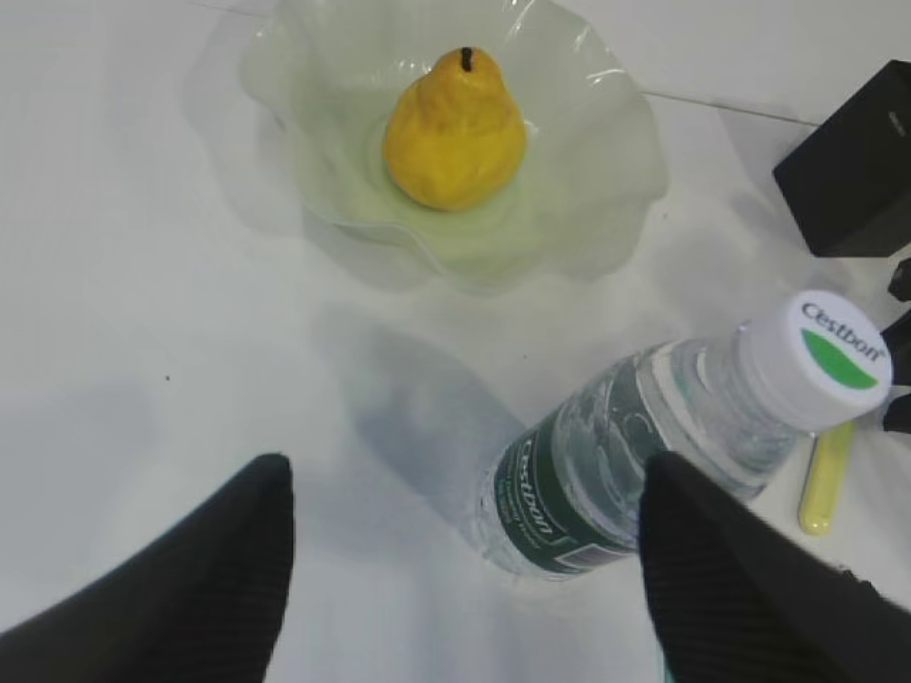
Of the bottle and the plate, which one is farther from the camera?
plate
Not the length, the width: how wide is the pear? Measure in mm. Digits only.
70
Out of the black pen holder and the pear, which is closer in?
pear
